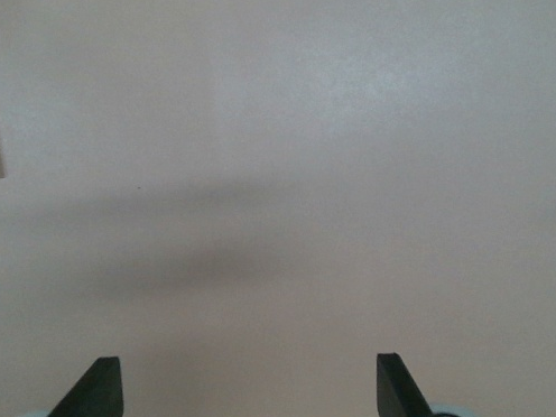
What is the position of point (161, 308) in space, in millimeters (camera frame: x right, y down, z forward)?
(-160, 138, 600)

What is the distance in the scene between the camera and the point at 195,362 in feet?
2.020

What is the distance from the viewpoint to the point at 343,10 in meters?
0.519

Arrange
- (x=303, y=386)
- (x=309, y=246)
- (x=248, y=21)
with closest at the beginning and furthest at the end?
1. (x=248, y=21)
2. (x=309, y=246)
3. (x=303, y=386)

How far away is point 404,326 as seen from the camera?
59.9 centimetres

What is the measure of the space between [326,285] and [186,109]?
295mm

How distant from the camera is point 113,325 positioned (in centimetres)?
60.6

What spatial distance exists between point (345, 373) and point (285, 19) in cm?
48.0

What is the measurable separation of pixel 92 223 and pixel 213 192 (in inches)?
6.65

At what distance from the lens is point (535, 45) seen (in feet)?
1.715

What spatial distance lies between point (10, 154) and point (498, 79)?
0.629 metres

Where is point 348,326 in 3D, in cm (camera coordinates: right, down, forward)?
(9.7, 16.3, 60.0)

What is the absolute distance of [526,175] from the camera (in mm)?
554

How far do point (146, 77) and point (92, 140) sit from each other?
108mm

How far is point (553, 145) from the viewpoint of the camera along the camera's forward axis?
21.49 inches

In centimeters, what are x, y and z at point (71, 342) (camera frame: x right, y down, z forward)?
(-29.2, 18.9, 61.3)

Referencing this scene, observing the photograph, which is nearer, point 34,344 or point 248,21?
point 248,21

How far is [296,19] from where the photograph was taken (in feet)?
1.715

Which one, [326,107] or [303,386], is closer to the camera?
[326,107]

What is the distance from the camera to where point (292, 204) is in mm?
568

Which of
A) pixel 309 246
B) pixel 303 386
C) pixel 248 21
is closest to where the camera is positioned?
pixel 248 21

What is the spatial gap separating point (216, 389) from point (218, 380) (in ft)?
0.047
